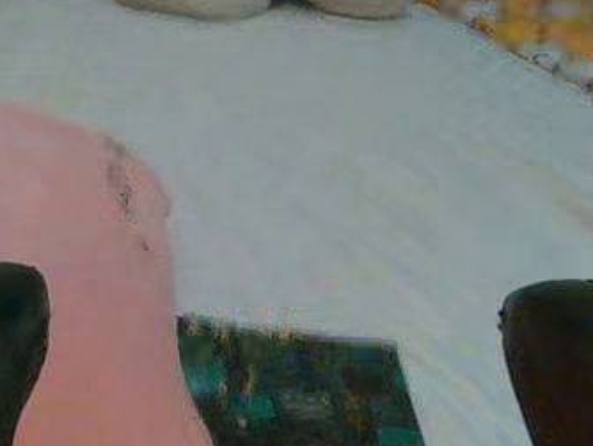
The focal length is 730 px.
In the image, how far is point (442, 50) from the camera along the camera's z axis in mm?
1056

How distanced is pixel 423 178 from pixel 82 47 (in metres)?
0.470

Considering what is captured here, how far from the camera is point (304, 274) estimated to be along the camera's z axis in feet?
1.629

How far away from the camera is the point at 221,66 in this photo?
0.875 meters

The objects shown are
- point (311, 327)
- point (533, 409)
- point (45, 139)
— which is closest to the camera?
point (533, 409)

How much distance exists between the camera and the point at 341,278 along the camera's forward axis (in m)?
0.500

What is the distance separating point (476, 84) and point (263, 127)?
1.119ft

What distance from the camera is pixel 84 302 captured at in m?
0.234

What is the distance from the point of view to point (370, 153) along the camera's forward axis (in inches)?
27.79

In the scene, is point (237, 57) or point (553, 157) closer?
point (553, 157)

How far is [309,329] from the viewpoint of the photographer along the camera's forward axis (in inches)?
17.20

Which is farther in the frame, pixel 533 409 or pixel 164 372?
pixel 164 372

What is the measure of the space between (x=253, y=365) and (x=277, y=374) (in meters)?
0.014

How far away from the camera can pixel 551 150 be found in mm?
778

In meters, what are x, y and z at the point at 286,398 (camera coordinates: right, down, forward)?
(-0.005, 0.089, 0.367)

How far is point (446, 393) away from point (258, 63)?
592 millimetres

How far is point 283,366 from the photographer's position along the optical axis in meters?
0.390

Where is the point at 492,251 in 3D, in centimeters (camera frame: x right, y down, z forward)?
(14.8, 2.2, 57.2)

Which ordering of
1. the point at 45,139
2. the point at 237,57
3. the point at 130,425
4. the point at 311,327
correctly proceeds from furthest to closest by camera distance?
the point at 237,57
the point at 311,327
the point at 45,139
the point at 130,425

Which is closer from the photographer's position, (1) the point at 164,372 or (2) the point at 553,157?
(1) the point at 164,372

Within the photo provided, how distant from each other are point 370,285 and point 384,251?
0.179 feet

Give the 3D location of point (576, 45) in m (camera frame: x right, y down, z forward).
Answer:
(0.424, -0.270, 1.172)

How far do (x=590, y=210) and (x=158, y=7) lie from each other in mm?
692
